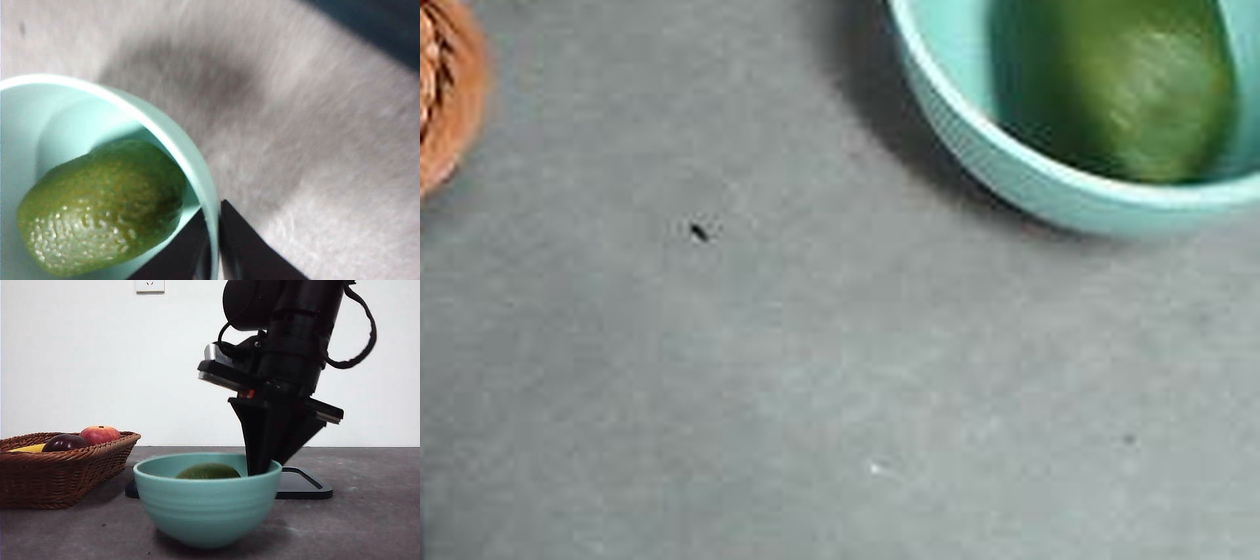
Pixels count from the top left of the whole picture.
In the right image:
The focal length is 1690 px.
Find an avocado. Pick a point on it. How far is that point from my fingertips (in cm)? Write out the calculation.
Where the fingertips would meet: pixel (1062, 501), depth ≈ 12.3 cm
Avocado: pixel (1139, 38), depth ≈ 39.8 cm
Forward = object depth - fingertip depth = 39.8 - 12.3 = 27.5 cm
Right of the fingertips ≈ 2.0 cm
Down from the fingertips ≈ -4.3 cm
Total distance = sqrt(forward^2 + right^2 + down^2) = sqrt(27.5^2 + 2.0^2 + (-4.3)^2) = 27.9 cm
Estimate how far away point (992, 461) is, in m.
0.383
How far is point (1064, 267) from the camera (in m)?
0.415
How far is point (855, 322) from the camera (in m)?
0.396
